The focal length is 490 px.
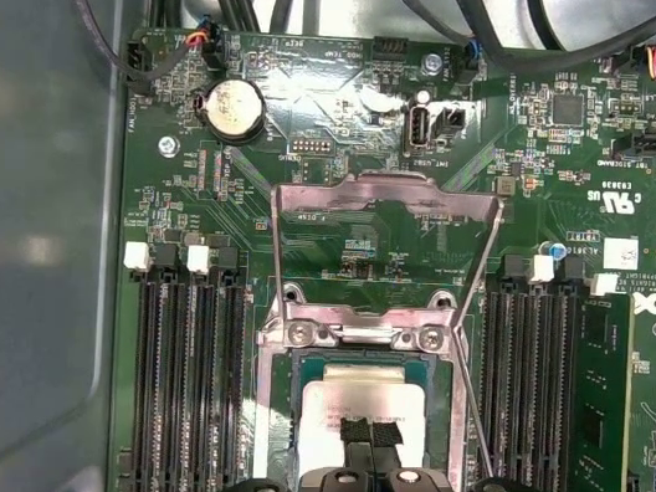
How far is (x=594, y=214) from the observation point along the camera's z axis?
18.2 centimetres

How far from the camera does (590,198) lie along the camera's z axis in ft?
0.598

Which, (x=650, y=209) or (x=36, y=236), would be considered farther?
(x=650, y=209)

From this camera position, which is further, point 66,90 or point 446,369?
point 446,369

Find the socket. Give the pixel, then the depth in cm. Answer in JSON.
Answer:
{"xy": [277, 430], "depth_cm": 17.8}

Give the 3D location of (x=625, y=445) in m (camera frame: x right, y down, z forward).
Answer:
(0.092, 0.062, 0.146)

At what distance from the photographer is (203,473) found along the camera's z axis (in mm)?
179

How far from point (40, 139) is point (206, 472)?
0.125 metres

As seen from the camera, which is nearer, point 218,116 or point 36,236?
point 36,236

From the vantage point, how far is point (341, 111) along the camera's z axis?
0.603ft

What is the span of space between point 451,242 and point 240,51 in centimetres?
10.6

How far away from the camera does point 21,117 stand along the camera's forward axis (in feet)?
0.422

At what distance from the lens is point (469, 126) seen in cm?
18.4

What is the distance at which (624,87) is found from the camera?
0.184 meters

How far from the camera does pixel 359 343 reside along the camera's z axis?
0.175 m

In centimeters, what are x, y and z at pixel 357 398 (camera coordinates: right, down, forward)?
(1.0, 5.4, 17.3)

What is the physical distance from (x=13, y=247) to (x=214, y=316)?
70 mm

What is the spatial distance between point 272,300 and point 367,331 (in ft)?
0.117
